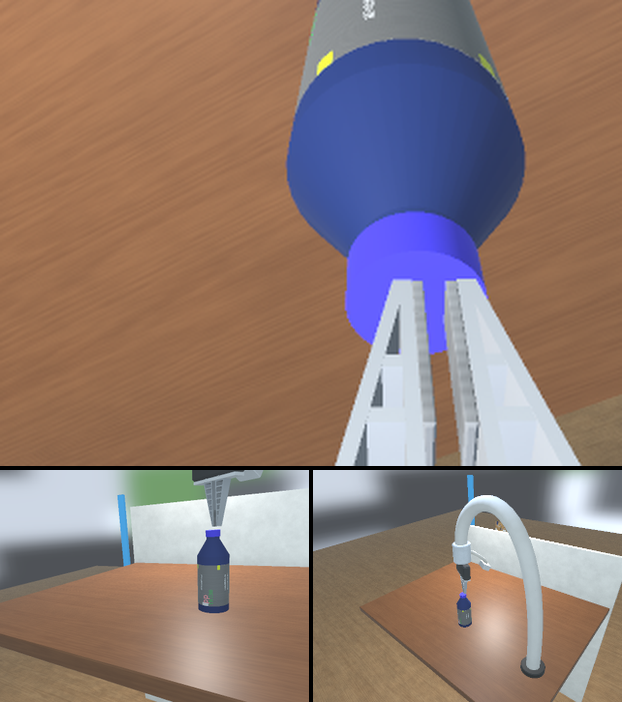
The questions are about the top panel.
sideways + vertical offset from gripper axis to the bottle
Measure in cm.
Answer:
0.5 cm left and 1.5 cm up
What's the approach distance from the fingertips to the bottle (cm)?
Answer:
Around 4.1 cm
